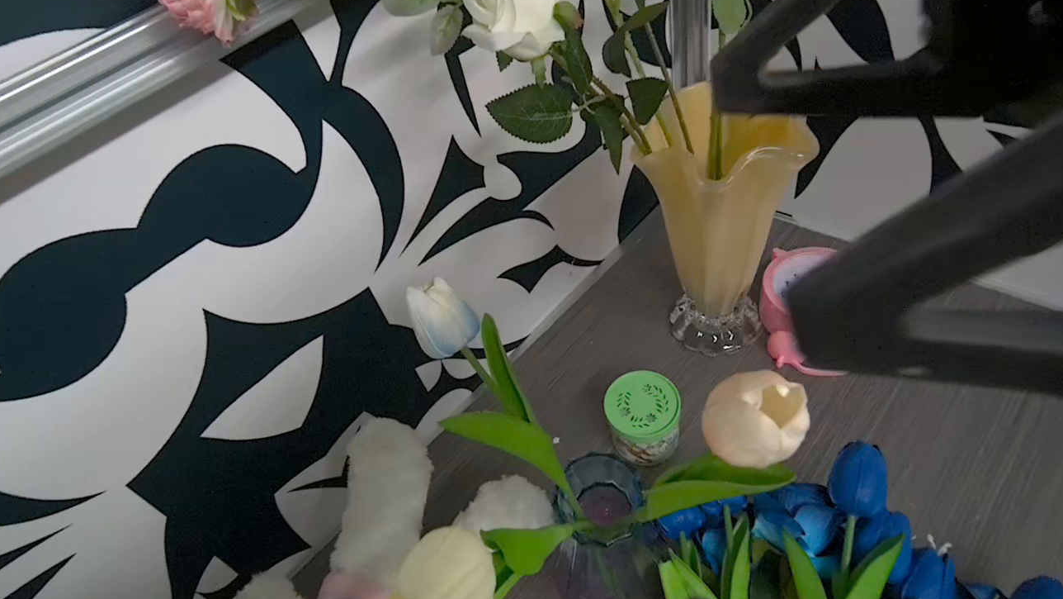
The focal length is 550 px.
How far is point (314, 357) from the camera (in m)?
0.486
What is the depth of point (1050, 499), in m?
0.421
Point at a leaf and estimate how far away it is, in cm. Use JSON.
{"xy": [529, 112], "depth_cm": 34.3}
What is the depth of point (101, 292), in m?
0.357
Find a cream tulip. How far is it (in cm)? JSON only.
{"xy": [754, 411], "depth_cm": 19.3}
